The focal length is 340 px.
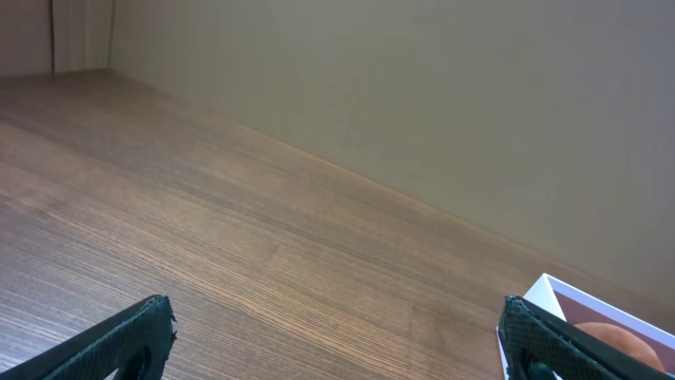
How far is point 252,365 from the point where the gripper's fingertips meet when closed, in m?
0.202

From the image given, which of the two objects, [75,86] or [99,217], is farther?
[75,86]

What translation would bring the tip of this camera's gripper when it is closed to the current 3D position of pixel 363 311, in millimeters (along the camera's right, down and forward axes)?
(27, 90, 254)

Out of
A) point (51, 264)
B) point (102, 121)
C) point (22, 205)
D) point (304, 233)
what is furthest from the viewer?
point (102, 121)

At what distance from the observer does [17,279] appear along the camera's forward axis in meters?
0.251

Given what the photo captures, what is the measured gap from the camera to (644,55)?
0.490m

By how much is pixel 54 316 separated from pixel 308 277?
0.690 feet

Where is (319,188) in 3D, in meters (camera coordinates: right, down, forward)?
(-0.030, -0.003, 0.542)

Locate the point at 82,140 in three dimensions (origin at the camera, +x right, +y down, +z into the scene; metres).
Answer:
(-0.323, -0.063, 0.429)

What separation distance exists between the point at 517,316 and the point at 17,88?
66.2 centimetres

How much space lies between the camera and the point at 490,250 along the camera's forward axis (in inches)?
22.41

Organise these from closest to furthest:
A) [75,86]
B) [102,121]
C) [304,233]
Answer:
[304,233]
[102,121]
[75,86]

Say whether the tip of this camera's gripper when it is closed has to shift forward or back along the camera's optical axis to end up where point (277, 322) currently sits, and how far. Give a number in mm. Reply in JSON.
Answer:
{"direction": "forward", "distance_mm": 206}

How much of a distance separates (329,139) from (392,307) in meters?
0.354

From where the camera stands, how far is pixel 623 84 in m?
0.509

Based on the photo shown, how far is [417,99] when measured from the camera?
22.76 inches

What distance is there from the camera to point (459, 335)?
371 millimetres

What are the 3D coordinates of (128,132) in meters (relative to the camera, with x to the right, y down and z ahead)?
(-0.298, -0.083, 0.483)

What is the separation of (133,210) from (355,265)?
251 mm

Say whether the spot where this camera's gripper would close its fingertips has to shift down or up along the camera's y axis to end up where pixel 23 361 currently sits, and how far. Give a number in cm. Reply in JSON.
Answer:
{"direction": "down", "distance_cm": 7.2}

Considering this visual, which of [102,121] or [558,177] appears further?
[558,177]

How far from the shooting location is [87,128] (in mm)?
456

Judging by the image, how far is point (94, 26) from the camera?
0.605m

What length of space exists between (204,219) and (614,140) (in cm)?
62.1

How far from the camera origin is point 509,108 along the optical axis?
0.553 meters

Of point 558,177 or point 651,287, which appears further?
point 651,287

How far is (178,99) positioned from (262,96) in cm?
16.3
